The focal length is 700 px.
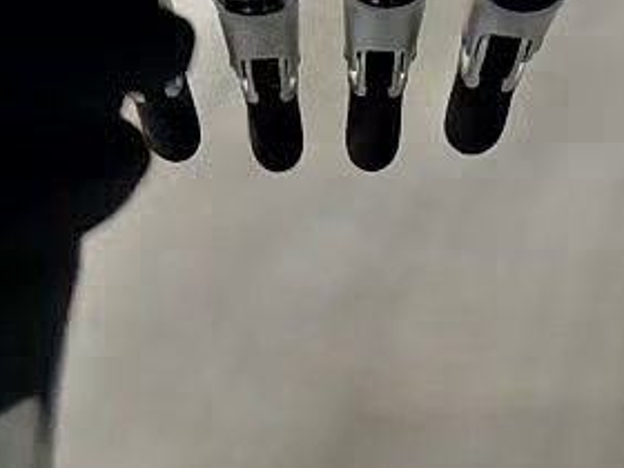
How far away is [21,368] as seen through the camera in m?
0.072

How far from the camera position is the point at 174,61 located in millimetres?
64

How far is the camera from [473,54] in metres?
0.176

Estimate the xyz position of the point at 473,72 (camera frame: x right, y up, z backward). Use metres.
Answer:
(0.040, 0.040, -0.182)

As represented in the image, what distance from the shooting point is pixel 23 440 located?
75mm

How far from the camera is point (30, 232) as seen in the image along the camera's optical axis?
0.210 ft

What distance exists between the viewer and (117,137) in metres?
0.064

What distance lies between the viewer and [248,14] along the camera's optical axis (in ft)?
0.534

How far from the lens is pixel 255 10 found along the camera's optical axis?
0.525ft

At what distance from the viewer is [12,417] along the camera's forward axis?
74mm
